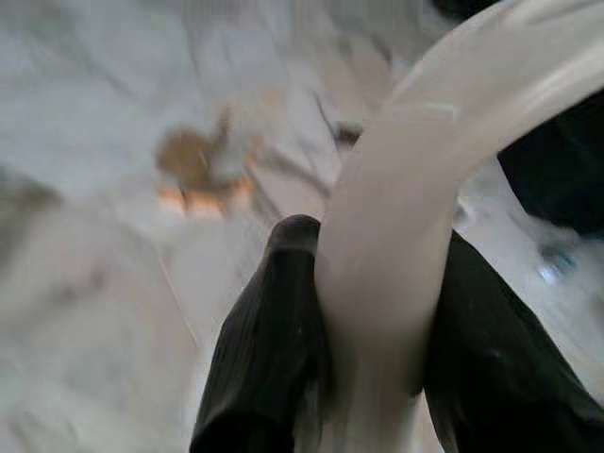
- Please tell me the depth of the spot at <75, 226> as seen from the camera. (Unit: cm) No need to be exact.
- approximately 83 centimetres
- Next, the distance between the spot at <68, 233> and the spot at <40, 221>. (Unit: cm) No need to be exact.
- approximately 7 centimetres
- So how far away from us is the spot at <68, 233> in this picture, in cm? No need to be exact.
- approximately 82 centimetres
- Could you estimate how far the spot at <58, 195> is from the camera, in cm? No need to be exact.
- approximately 86 centimetres
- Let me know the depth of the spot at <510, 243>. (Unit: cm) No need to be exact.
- approximately 107 centimetres
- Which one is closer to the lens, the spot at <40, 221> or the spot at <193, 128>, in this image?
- the spot at <40, 221>
